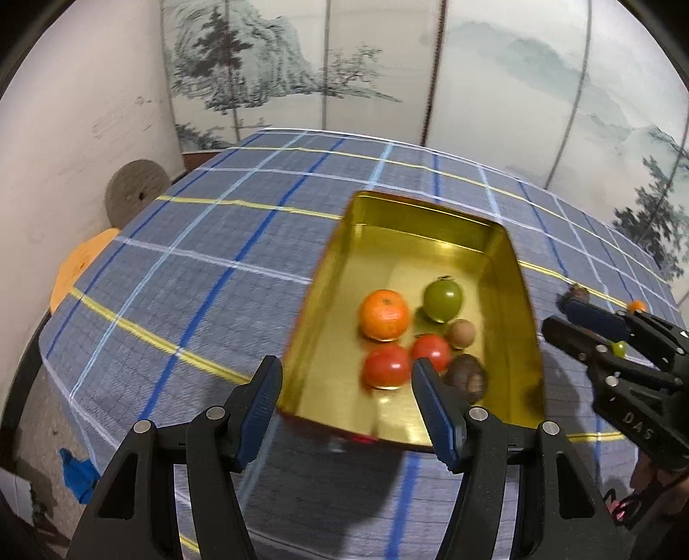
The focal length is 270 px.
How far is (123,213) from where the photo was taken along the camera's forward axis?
102.5 centimetres

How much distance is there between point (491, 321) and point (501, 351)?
34 millimetres

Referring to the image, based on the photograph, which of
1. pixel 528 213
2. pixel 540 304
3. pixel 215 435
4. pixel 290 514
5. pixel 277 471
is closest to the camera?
pixel 215 435

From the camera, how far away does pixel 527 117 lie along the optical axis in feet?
1.873

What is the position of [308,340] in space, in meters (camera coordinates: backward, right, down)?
(-0.199, -0.028, 0.038)

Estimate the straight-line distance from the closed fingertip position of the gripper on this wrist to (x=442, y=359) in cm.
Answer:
8.5

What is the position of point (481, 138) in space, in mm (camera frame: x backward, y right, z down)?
(-704, 466, -518)

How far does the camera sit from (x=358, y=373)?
19.3 cm

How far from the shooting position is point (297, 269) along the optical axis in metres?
0.260

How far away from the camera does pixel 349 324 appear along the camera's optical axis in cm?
22.1

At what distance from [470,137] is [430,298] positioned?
81.4 cm

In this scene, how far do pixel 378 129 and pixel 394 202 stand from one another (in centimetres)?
79.9

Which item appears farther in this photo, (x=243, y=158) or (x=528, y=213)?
(x=243, y=158)

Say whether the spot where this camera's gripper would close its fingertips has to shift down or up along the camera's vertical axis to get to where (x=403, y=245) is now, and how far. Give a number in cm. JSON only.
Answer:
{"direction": "up", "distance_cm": 8.6}

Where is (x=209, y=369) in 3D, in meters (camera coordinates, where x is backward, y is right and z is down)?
(-0.187, -0.109, 0.064)

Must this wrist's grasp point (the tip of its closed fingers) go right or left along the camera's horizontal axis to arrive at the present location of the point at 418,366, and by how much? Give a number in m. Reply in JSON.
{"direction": "right", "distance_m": 0.032}

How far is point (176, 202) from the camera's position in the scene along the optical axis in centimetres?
34.5

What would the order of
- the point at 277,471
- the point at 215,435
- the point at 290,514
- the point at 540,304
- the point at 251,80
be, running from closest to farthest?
the point at 215,435, the point at 290,514, the point at 277,471, the point at 540,304, the point at 251,80

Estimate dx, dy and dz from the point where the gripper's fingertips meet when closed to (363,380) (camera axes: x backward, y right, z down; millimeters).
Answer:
(-59, 14, 32)

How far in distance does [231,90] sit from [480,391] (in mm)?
1488

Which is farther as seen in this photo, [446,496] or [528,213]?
[528,213]

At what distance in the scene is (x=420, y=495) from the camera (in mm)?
134

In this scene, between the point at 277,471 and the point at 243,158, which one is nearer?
the point at 277,471

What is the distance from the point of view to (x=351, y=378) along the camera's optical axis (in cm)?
19.0

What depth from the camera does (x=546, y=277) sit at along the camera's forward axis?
0.902 feet

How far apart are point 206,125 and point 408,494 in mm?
1684

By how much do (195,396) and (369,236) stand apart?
0.239 meters
